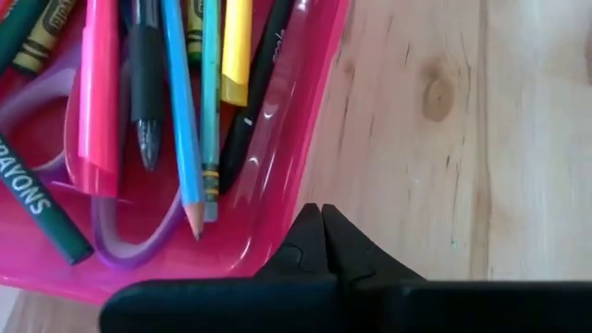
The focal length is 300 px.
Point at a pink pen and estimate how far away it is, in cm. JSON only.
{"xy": [99, 75], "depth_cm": 10.3}
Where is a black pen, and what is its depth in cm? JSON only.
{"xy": [146, 55], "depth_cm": 10.5}
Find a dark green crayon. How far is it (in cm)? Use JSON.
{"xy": [30, 192], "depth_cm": 9.8}
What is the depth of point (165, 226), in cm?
10.8
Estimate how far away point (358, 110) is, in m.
0.149
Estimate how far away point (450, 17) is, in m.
0.175
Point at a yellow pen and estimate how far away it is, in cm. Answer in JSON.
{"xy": [228, 88], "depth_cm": 11.6}
